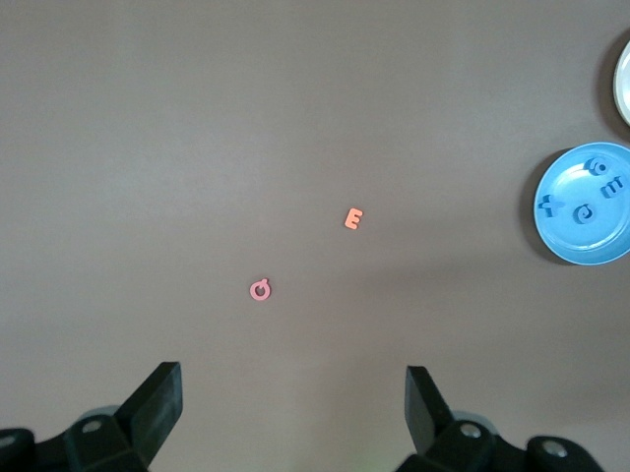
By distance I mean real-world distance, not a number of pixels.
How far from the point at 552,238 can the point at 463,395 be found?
0.315 meters

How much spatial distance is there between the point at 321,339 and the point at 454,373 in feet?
0.801

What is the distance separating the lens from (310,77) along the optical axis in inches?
23.92

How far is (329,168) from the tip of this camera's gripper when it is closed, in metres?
0.496

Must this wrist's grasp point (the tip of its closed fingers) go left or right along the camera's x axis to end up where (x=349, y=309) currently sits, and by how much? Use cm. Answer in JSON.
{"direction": "right", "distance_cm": 6.5}

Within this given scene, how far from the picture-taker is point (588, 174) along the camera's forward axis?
62.5cm

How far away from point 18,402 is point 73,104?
528mm

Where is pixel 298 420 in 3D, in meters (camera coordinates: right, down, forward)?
(-0.035, 0.323, 0.680)

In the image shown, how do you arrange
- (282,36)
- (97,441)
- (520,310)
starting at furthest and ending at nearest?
(520,310), (282,36), (97,441)

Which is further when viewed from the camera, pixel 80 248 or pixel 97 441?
pixel 80 248

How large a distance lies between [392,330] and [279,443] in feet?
0.955

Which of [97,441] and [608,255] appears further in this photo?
[608,255]

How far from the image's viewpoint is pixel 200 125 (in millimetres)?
615

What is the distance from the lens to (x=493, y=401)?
0.680 m

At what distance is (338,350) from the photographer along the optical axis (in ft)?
2.181

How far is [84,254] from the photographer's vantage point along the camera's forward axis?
638 mm

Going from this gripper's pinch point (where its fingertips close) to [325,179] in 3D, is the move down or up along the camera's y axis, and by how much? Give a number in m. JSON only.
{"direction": "up", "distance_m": 0.162}

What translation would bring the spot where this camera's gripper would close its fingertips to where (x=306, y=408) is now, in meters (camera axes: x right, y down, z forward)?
(-0.010, 0.238, 0.513)

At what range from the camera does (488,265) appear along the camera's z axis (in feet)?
2.131

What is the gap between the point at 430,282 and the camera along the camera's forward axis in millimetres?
652

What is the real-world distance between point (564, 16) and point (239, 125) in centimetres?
54.5

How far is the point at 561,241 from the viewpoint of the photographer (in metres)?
0.635

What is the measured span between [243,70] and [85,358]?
0.561 meters

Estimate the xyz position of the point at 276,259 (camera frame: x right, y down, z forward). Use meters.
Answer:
(-0.071, 0.032, 0.643)

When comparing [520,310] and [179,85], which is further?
[520,310]

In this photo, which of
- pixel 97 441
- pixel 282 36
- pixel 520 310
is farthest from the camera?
pixel 520 310

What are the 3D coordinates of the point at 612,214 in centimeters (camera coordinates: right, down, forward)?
(49.2, -4.2, 63.1)
